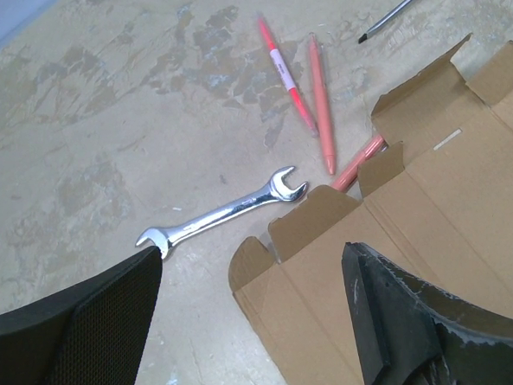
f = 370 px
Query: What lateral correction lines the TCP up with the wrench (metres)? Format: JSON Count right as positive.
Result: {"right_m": -0.10}
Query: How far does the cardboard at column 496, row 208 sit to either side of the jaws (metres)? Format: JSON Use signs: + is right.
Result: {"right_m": 0.19}
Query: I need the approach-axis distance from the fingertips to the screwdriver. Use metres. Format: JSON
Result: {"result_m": 0.28}
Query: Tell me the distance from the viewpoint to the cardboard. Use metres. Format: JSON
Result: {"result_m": 0.31}
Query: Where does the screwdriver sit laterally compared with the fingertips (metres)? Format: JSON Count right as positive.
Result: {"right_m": 0.11}
